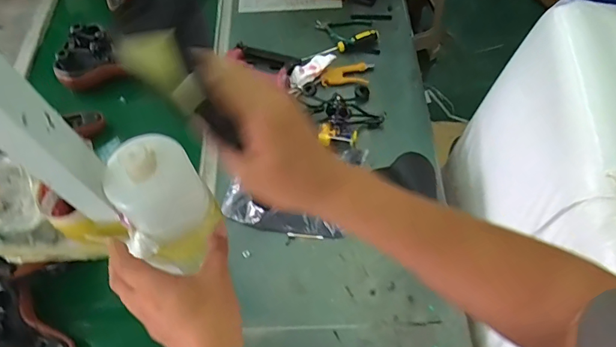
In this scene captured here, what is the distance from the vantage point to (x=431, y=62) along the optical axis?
2.190 metres

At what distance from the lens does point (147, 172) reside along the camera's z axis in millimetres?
466

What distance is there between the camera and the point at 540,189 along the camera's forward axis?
26.29 inches

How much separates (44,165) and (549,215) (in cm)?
64.1

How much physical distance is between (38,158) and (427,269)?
36.4 cm

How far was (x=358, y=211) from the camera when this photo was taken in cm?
35.6

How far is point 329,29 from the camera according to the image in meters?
1.182

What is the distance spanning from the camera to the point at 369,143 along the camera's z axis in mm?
1006

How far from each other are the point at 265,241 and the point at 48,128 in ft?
1.791

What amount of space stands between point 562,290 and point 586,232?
0.235 m

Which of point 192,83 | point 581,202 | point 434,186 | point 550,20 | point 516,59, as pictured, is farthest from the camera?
point 434,186

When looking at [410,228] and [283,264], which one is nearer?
[410,228]

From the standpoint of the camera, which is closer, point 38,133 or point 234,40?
point 38,133

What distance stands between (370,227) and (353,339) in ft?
1.659

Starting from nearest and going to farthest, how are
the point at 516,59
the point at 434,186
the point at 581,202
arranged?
the point at 581,202 → the point at 516,59 → the point at 434,186

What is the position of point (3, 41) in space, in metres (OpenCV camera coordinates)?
(-0.882, -0.382, 1.249)

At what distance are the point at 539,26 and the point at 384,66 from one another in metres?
0.418

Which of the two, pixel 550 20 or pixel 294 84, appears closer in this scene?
pixel 550 20

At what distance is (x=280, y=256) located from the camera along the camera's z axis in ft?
2.824

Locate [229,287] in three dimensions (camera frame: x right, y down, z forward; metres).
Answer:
(-0.076, 0.110, 0.418)

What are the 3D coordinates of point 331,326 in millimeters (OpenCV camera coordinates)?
(43, 286, 803)

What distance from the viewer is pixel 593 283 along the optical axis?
14.39 inches

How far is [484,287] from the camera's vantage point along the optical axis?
36.9cm
